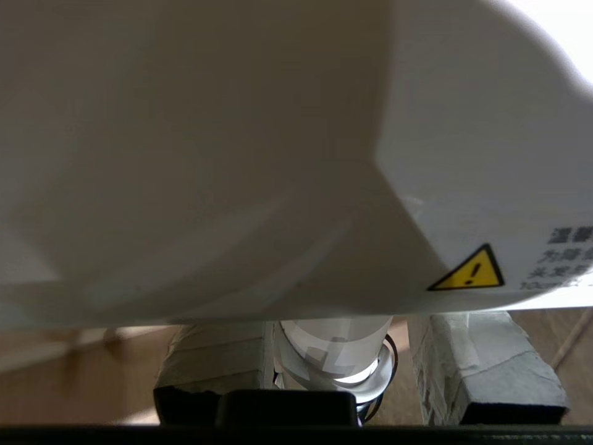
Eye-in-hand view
camera range to the surface at 13,378: 12 inches
depth at the surface at 566,369: 13 inches
the surface at 566,369–the surface at 63,382 distance: 16 inches
distance from camera to the surface at 63,382: 12 inches
3D distance between the surface at 136,376 and the surface at 13,378: 3 inches
